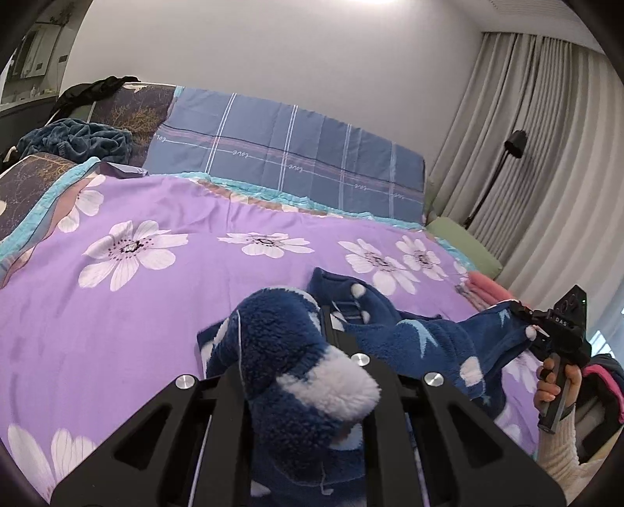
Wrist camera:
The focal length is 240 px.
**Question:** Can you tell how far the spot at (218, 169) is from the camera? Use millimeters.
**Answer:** 859mm

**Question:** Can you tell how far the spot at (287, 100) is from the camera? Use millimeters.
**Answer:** 1070mm

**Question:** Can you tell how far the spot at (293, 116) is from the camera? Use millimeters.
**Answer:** 1022mm

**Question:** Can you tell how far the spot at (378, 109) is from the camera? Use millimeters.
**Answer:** 1228mm

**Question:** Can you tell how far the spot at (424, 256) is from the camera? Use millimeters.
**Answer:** 876mm

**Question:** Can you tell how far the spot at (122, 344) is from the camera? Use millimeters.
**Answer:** 221mm

